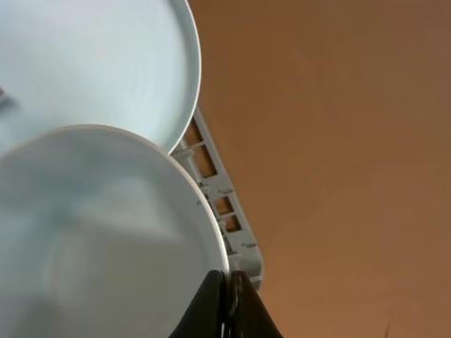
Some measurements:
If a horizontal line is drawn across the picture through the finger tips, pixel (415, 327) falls below it.
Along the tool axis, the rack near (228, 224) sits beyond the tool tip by 33.4 cm.
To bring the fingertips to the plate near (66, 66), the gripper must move 12.0 cm left, 4.7 cm up and 16.9 cm forward.
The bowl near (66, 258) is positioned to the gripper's left.
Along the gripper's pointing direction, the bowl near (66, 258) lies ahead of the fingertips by 4.5 cm.
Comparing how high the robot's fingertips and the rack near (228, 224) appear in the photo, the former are lower.
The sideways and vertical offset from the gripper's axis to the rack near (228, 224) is 0.3 cm right and 20.6 cm down.
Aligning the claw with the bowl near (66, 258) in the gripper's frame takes 7.7 cm left and 2.9 cm down.
